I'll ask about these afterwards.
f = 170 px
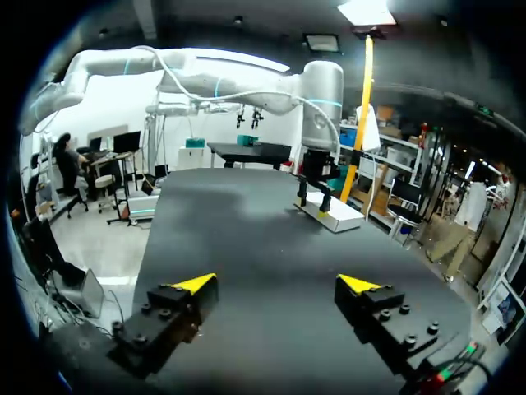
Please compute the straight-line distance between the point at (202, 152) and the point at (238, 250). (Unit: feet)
9.3
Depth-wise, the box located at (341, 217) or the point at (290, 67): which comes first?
box located at (341, 217)
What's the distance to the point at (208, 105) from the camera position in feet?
6.2
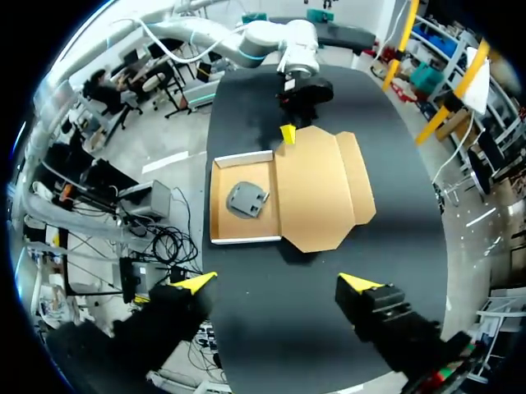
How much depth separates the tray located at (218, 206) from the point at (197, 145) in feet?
3.2
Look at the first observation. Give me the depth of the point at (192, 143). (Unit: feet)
8.3
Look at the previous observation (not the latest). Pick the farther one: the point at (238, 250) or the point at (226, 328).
point at (238, 250)
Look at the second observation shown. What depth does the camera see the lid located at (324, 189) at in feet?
1.1
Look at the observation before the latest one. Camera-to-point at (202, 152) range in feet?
8.8
